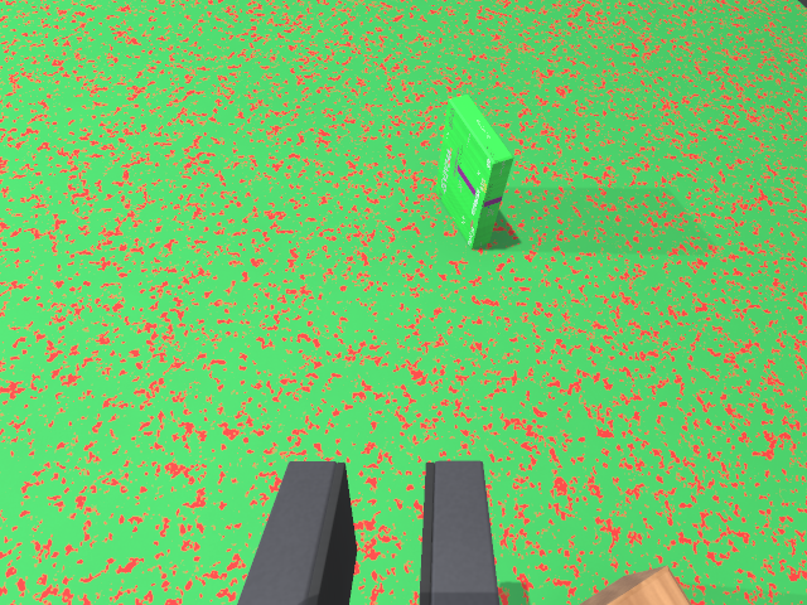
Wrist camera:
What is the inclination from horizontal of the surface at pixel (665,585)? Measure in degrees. 0
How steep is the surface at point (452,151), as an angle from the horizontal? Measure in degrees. 90
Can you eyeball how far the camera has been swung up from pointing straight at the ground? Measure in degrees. 30
